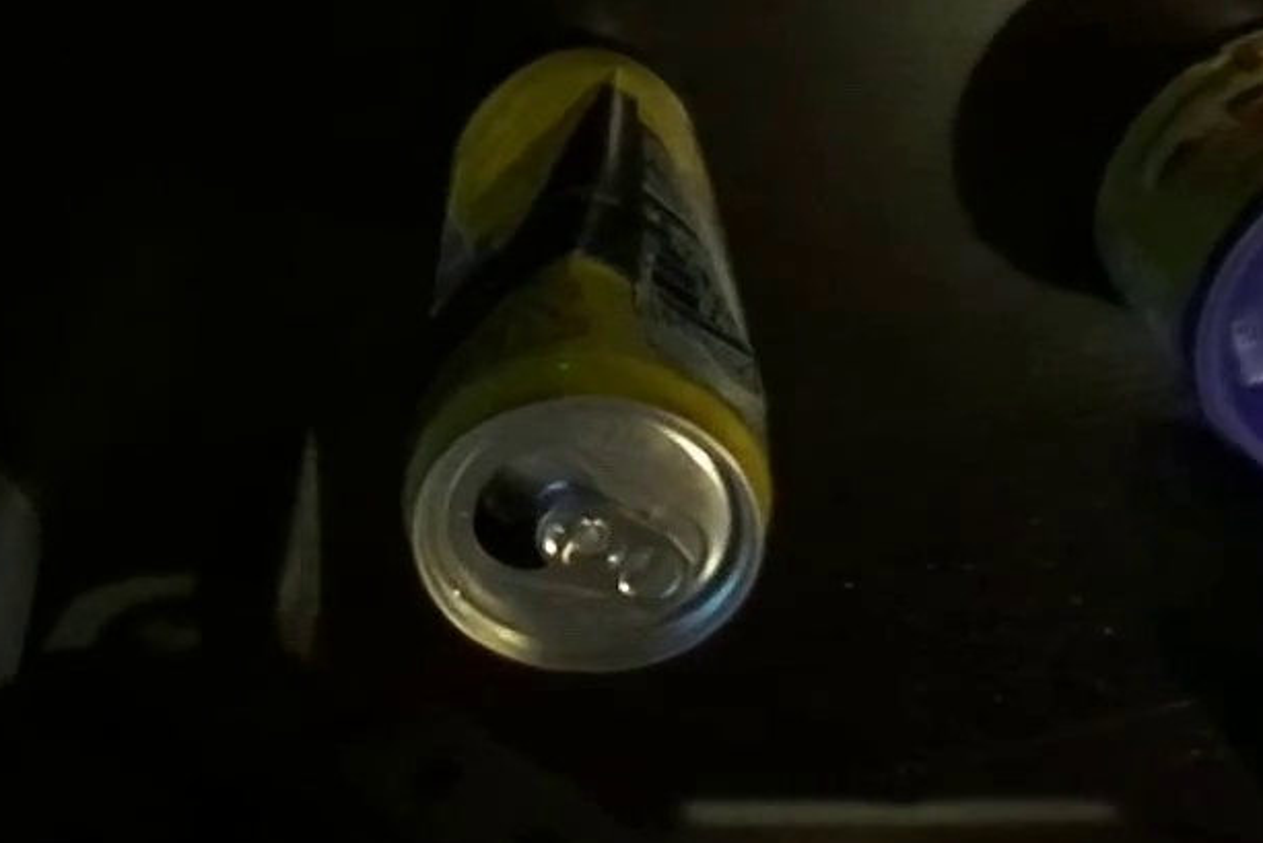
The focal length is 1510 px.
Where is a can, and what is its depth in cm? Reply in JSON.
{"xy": [592, 462], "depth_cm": 22.8}
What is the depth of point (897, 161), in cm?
35.4
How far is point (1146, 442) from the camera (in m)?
0.39
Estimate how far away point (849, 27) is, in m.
0.34
